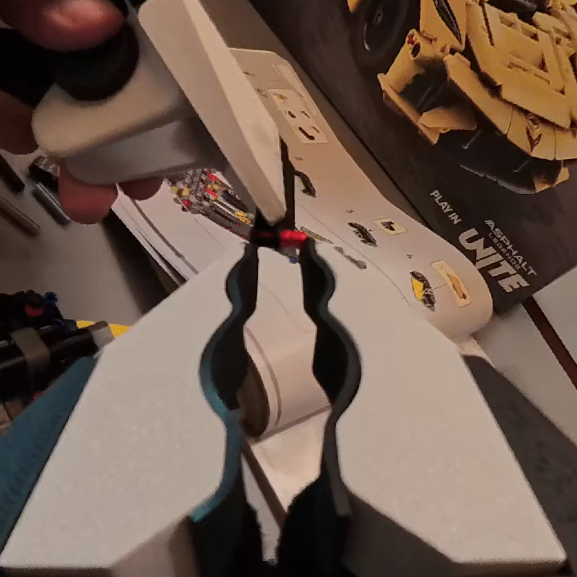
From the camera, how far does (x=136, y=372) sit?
9.1 cm

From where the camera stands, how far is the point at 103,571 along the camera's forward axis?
0.203 ft

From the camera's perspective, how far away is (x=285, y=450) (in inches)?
9.89

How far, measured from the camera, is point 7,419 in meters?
0.19

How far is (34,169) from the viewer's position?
269 millimetres

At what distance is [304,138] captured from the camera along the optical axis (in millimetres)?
404
